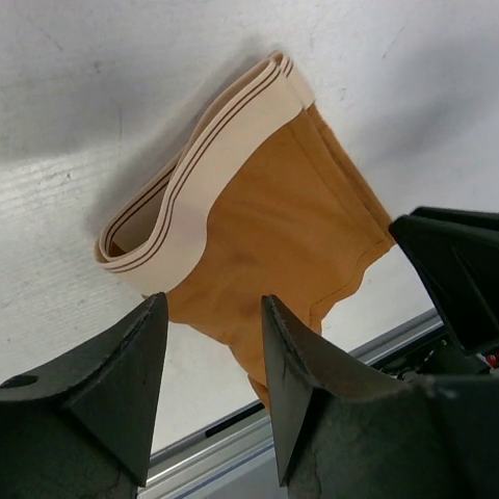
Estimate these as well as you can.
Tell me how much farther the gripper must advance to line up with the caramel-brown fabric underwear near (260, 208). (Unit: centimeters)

10.7 cm.

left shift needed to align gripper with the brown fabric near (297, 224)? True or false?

false

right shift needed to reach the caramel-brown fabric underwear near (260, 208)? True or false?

true

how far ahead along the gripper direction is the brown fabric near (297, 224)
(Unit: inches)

Roughly 4.5 in.

